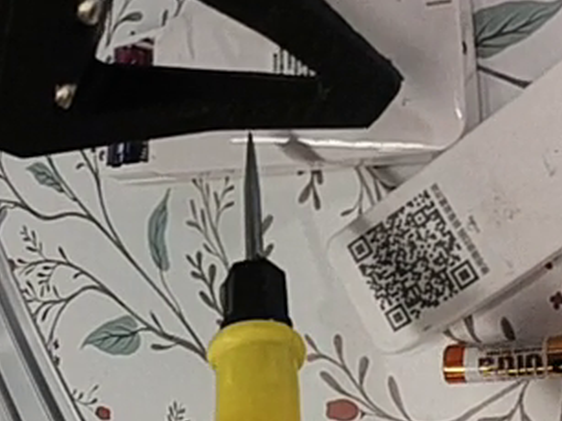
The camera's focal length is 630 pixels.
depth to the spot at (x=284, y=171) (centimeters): 18.7
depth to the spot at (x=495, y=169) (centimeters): 13.8
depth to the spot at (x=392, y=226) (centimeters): 15.2
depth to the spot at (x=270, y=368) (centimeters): 10.8
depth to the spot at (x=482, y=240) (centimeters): 13.9
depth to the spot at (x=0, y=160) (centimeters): 28.1
